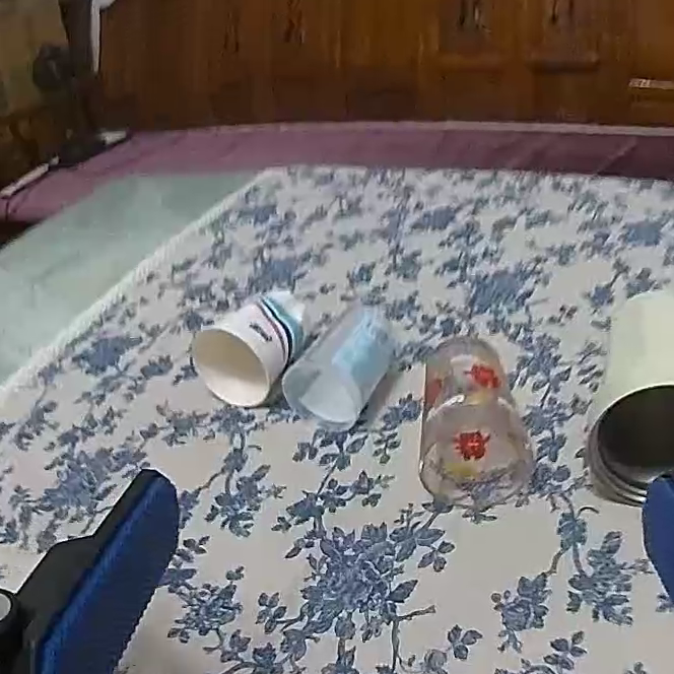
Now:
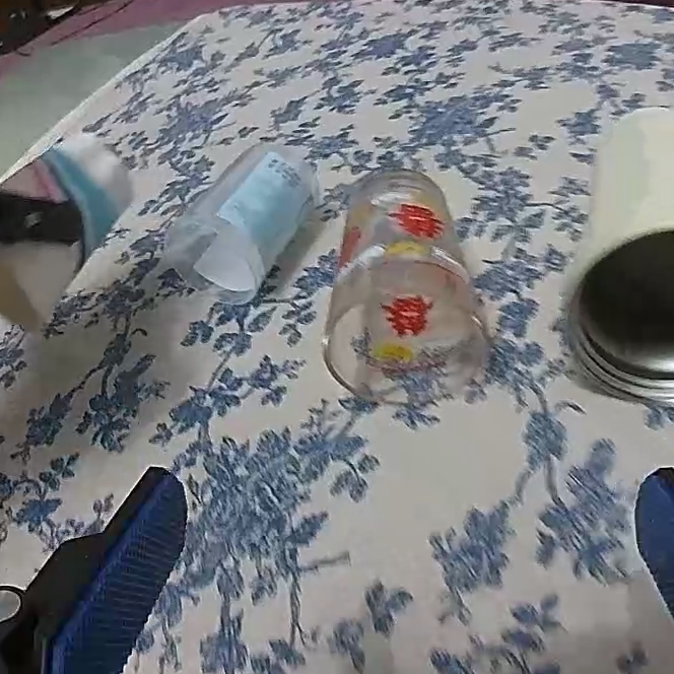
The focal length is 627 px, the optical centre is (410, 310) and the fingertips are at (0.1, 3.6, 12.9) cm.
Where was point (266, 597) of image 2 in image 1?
[373, 637]
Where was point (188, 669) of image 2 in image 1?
out of view
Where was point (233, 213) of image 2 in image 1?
[343, 363]
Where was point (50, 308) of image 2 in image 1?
[168, 422]
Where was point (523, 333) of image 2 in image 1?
[555, 458]
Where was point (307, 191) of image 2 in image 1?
[391, 346]
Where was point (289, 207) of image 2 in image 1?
[380, 359]
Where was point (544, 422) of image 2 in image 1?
[571, 520]
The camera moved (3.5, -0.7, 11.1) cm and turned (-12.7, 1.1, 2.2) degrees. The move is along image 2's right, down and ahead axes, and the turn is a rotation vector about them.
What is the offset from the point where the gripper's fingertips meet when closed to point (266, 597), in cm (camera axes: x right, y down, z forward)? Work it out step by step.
Same point in image 1: (373, 637)
Lens distortion: too large to triangulate
Estimated depth ≈ 21.8 cm
Right of the camera ≈ -5.5 cm
Down from the camera ≈ 11.0 cm
Offset = (right, down, depth) - fingertips = (-5.5, 11.0, 21.8) - (0.1, 3.6, 12.9) = (-5.6, 7.4, 8.9) cm
Would the fingertips close on that exact spot? no
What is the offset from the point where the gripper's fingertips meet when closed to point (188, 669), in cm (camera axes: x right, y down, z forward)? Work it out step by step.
Same point in image 1: out of view, so can't triangulate
Estimated depth ≈ 19.9 cm
Right of the camera ≈ -8.5 cm
Down from the camera ≈ 13.6 cm
Offset = (right, down, depth) - fingertips = (-8.5, 13.6, 19.9) - (0.1, 3.6, 12.9) = (-8.6, 10.0, 7.0) cm
Would the fingertips close on that exact spot? no
